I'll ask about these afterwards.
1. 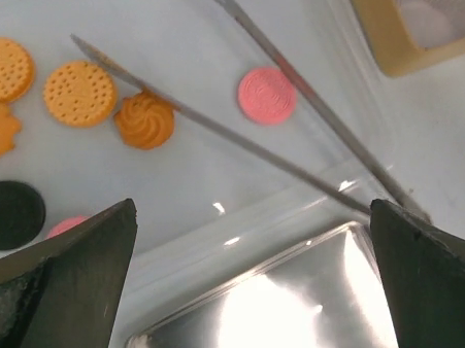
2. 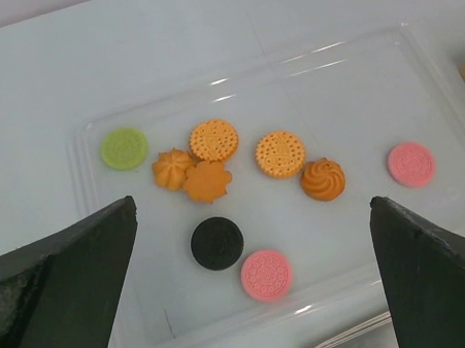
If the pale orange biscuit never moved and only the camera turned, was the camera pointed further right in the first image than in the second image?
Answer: yes
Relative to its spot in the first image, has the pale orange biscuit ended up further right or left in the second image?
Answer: right
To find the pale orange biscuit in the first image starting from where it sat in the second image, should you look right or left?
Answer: left
